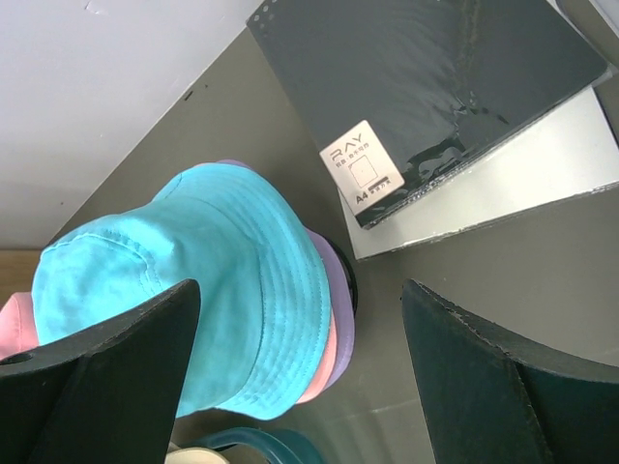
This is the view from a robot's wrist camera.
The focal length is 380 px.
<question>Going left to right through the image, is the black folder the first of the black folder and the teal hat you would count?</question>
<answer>no</answer>
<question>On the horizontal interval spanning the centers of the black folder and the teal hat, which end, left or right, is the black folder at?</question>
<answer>right</answer>
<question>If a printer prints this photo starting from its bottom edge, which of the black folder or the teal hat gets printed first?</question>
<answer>the teal hat</answer>
